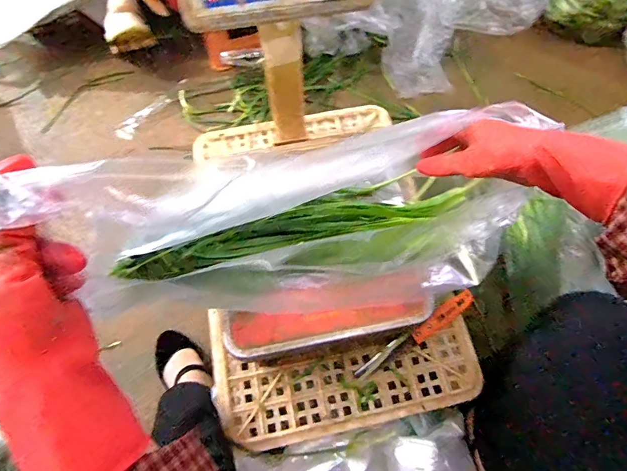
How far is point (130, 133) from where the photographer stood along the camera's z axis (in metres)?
0.992

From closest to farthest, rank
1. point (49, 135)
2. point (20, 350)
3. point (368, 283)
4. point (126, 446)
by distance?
point (20, 350), point (126, 446), point (368, 283), point (49, 135)

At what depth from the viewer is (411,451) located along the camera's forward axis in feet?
1.777

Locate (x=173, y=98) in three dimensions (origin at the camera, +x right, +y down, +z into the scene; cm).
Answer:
(-36.3, -35.7, 103.0)

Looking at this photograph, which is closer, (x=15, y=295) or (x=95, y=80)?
(x=15, y=295)

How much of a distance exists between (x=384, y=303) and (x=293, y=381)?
0.184m

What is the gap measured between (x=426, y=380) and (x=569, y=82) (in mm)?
952

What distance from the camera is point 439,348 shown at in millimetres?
595

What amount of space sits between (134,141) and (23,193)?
2.762 ft

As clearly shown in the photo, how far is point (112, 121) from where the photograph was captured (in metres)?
1.008

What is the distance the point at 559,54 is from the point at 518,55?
0.102 m

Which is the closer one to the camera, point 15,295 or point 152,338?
point 15,295

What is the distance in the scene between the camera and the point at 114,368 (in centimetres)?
74.3

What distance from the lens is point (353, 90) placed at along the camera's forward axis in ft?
3.383

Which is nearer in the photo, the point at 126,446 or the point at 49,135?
the point at 126,446

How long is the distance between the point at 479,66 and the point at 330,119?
2.143 feet

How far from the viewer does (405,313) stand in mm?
530

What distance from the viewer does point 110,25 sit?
0.969 metres

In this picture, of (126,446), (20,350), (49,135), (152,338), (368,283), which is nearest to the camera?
(20,350)

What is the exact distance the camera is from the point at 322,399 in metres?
0.571

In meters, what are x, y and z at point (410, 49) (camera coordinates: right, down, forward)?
(0.246, -0.469, 0.983)

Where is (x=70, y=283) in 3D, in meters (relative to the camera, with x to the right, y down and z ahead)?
(-0.164, 0.032, 0.268)

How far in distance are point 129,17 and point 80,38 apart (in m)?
0.247
